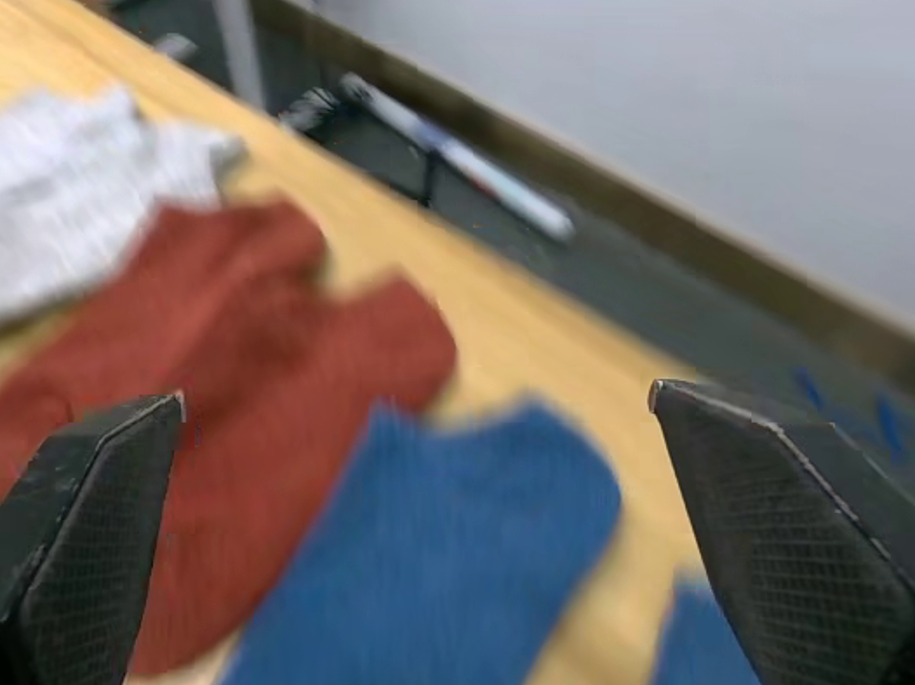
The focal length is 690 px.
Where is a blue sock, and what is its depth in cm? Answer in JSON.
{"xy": [399, 635], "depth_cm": 20.9}
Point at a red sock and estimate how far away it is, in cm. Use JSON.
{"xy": [216, 313], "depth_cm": 27.6}
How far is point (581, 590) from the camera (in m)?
0.218
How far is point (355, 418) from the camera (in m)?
0.256
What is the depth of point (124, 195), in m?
0.336
